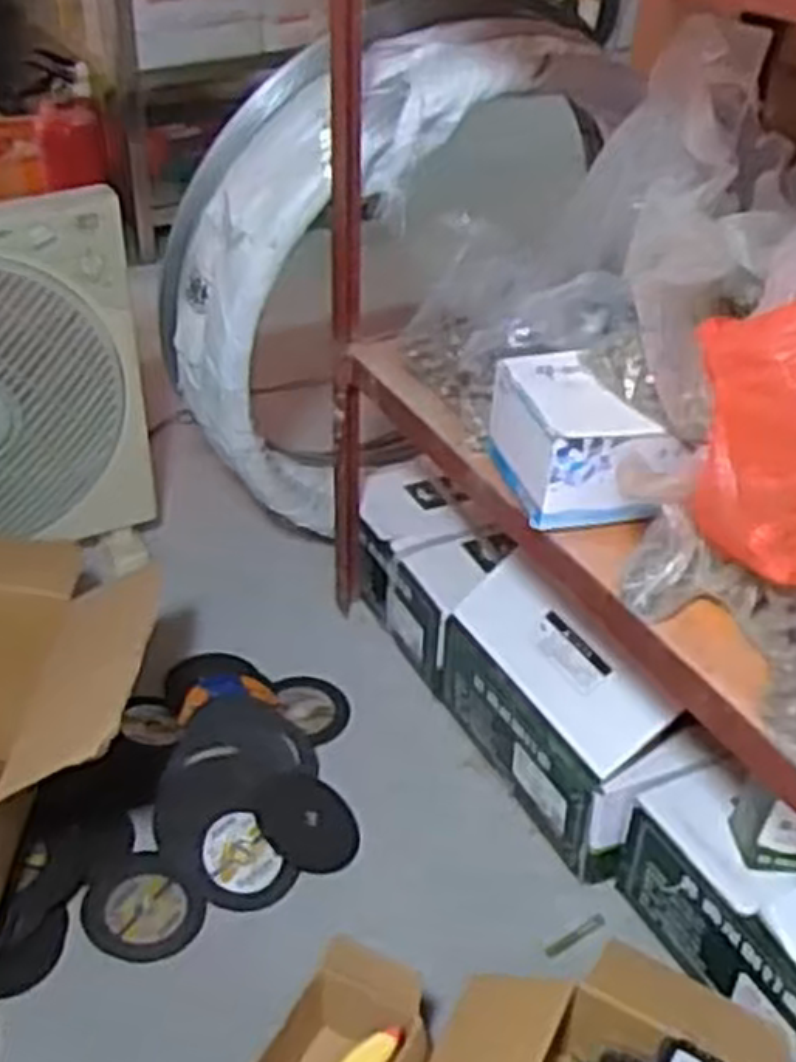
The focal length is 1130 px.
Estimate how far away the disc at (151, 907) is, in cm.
98.2
